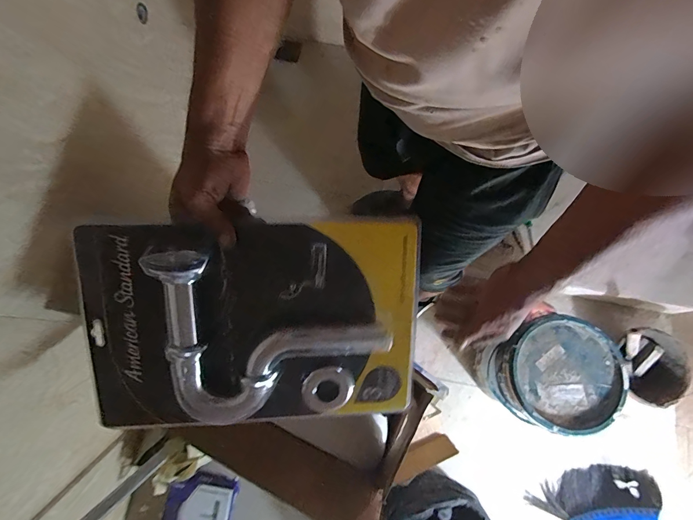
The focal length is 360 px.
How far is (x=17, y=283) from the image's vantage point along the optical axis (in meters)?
0.613

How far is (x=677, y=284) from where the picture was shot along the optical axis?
126.8 cm

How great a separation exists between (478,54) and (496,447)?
1389mm

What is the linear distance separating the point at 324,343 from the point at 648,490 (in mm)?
1357

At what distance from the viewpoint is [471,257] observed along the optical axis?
66.5 centimetres

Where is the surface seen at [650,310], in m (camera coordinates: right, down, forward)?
(1.108, 0.186, 1.319)

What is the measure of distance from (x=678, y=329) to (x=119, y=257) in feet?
5.396

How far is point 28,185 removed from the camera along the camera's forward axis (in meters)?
0.600

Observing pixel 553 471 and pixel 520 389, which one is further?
pixel 553 471

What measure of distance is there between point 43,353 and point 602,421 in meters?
1.266

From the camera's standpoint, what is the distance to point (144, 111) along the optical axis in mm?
874

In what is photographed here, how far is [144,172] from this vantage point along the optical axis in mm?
910

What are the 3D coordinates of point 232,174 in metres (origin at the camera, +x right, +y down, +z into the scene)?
(-0.131, -0.099, 0.418)

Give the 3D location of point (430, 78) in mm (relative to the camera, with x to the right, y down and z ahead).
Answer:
(65, -141, 282)

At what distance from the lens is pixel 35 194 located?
614 mm

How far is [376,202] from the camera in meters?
1.258

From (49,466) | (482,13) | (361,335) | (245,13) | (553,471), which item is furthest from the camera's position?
(553,471)

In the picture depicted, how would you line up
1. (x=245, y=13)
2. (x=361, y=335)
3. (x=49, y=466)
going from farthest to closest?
(x=49, y=466) > (x=361, y=335) > (x=245, y=13)

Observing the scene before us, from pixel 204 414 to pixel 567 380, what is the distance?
0.927 meters

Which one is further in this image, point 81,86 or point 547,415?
point 547,415

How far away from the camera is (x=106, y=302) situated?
432 millimetres

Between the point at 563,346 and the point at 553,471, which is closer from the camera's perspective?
the point at 563,346

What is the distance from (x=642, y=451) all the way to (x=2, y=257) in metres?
1.809
